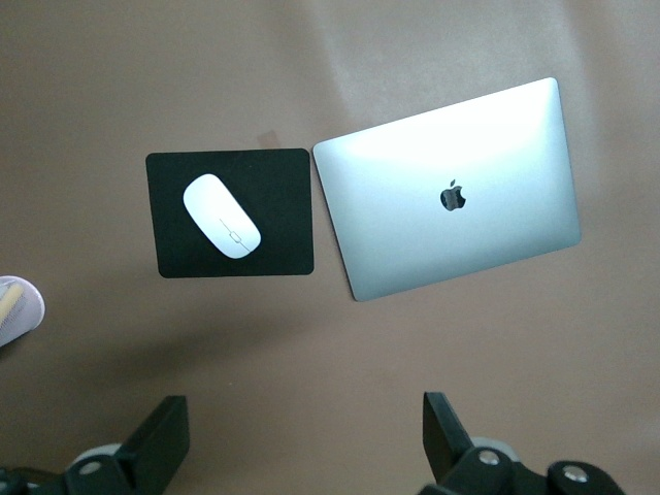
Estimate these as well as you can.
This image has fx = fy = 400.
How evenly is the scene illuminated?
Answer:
The illumination is uneven, with brighter areas towards the upper right and soft shadows at the lower left.
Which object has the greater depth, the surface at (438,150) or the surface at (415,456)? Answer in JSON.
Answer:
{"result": "surface at (415,456)"}
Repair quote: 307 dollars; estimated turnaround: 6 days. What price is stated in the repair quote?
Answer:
307 dollars
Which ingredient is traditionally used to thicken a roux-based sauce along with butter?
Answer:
Flour
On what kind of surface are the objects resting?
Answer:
The objects are resting on a plain, brownish surface.
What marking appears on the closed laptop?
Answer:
A dark logo in the shape of an apple with a bite taken out of it is on the laptop.
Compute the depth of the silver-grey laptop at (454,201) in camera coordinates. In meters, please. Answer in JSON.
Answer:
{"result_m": 0.50}
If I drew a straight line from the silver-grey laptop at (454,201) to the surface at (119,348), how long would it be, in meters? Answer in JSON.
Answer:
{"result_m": 0.49}
